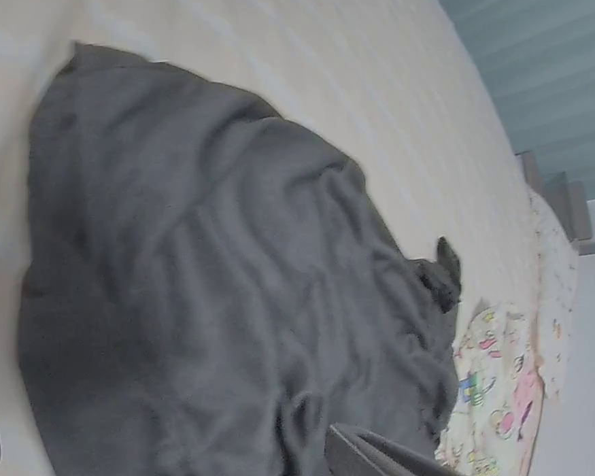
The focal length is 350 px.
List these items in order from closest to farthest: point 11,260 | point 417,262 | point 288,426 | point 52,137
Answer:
point 11,260 < point 52,137 < point 288,426 < point 417,262

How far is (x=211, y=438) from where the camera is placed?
18.6cm

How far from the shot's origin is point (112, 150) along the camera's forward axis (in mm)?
172

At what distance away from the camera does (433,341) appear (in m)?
0.423

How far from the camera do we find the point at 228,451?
0.193 m

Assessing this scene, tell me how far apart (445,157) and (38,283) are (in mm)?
624

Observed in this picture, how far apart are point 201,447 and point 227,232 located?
132mm

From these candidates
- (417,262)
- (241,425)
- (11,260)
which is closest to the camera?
(11,260)

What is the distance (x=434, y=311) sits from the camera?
16.79 inches

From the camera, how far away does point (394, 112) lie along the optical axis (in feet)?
1.559

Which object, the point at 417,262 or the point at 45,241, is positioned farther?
the point at 417,262

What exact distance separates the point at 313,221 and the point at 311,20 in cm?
24.1

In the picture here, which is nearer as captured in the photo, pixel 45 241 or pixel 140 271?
pixel 45 241

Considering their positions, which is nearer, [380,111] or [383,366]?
[383,366]

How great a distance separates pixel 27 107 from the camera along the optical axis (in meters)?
0.138

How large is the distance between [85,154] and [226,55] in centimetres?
15.1

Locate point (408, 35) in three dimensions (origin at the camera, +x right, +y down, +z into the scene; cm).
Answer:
(22.6, -36.6, 63.6)

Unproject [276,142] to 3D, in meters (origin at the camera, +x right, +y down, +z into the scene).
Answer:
(-0.013, -0.070, 0.263)

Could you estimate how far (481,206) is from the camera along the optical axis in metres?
0.761

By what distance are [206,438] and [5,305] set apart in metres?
0.135

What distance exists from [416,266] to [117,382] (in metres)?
0.349

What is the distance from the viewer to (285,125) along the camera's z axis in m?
0.274

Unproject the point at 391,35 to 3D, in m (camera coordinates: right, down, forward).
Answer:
(0.170, -0.322, 0.559)
